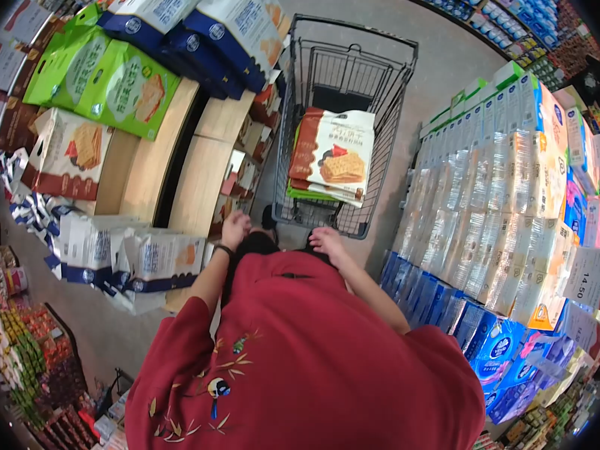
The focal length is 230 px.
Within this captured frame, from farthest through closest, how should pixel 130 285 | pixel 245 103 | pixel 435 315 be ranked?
pixel 245 103 → pixel 435 315 → pixel 130 285

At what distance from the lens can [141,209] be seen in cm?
72.8

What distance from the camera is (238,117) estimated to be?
2.792 ft

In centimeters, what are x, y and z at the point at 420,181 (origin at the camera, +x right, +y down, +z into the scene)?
(74.2, -26.7, 127.0)

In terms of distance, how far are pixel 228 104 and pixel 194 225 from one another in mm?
521

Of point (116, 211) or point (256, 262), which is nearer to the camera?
point (256, 262)

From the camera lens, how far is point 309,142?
2.660ft

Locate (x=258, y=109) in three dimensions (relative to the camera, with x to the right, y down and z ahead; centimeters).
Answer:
(-20.2, -57.5, 104.0)

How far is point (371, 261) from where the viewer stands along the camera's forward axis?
5.126 feet

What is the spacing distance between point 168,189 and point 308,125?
1.959 feet

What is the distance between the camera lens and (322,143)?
0.813 meters

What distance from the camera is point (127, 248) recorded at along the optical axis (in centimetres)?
54.4

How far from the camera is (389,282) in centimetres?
129.3

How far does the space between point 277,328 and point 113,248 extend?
60.5 centimetres

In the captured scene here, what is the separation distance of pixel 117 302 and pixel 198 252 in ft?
1.247

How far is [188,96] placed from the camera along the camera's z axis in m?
0.713

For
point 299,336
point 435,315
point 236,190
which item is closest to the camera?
point 299,336

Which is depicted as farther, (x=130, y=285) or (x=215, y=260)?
(x=130, y=285)

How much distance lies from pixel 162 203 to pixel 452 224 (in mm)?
1178

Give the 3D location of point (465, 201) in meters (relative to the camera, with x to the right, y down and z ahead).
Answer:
(0.625, -0.088, 0.711)

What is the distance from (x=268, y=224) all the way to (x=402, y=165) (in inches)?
42.12

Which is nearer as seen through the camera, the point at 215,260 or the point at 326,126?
the point at 215,260

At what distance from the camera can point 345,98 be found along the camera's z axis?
105.6cm
